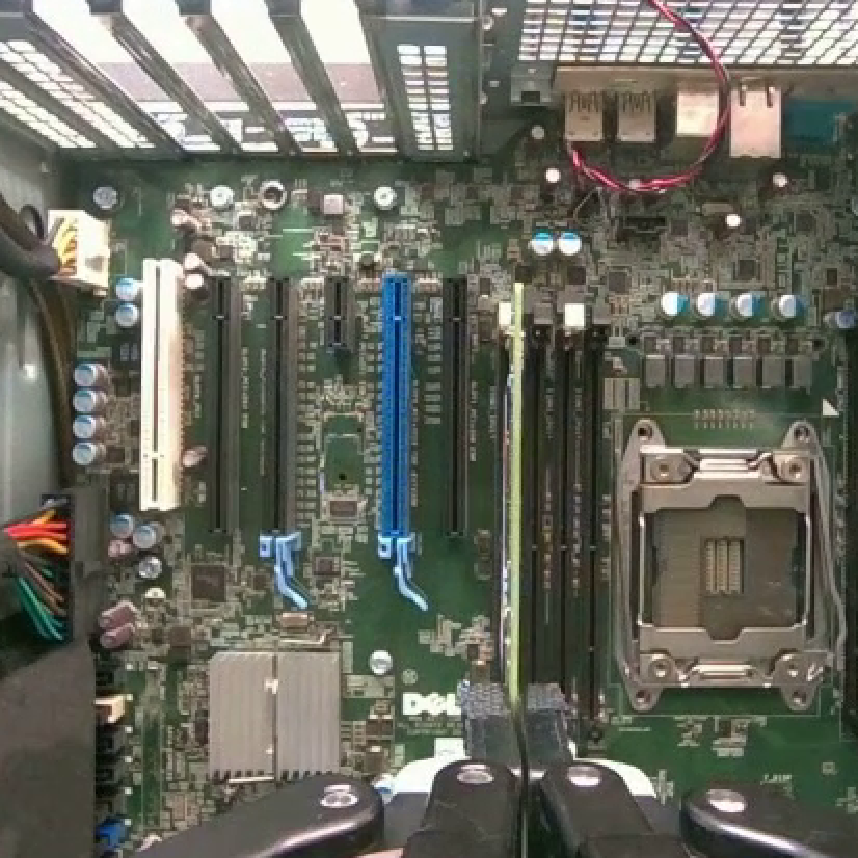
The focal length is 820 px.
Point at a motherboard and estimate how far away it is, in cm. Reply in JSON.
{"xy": [439, 431], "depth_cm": 29.2}
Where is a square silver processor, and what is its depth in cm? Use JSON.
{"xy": [715, 601], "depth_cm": 28.9}
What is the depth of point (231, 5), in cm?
18.5
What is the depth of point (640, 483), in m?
0.288
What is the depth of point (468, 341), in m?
0.289
